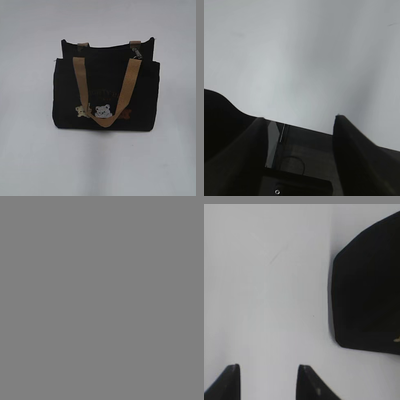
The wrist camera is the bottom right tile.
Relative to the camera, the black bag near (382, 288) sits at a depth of 26.0cm.
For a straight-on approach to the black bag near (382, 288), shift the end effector 11.7cm right and 0.9cm up.
